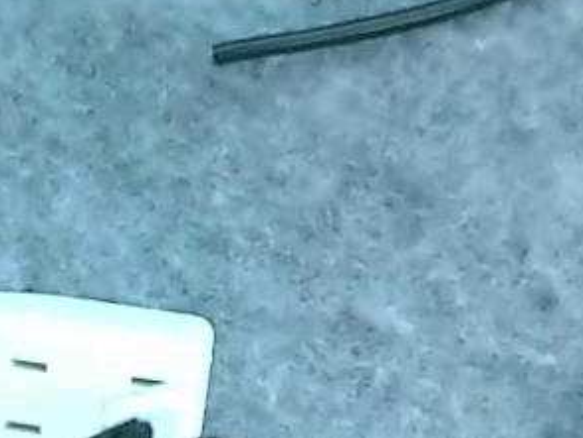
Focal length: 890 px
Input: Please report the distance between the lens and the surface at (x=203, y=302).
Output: 16.8 cm, roughly.
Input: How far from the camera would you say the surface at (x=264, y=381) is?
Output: Estimated at 16.9 cm.
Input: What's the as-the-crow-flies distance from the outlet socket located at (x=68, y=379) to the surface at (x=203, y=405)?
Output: It comes to 2.4 cm.
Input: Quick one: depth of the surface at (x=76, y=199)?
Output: 16.6 cm.
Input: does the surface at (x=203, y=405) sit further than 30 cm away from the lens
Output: no
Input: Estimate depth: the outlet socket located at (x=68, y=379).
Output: I'd say 15.3 cm.
